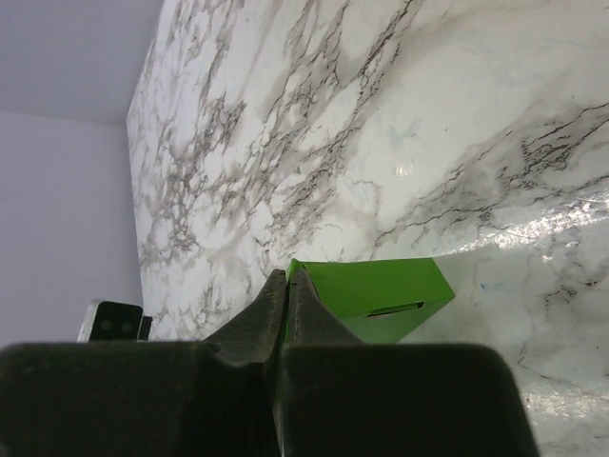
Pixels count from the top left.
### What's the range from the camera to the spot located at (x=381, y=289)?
163mm

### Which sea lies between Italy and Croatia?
The Adriatic Sea lies between Italy and Croatia.

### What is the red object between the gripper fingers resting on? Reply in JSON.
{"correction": "The object by the gripper fingers is green, not red.", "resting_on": "a white surface with grey veins"}

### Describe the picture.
A dark gripper is at a bright green object on a white, grey-veined surface, with a small black and silver item at the left and a plain pale area beyond the edge.

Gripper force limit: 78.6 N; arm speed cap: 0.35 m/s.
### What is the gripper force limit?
The gripper force limit is 78.6 N.

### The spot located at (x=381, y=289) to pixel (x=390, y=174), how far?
83mm

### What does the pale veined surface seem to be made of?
It seems to be marble, or a material patterned to look like it.

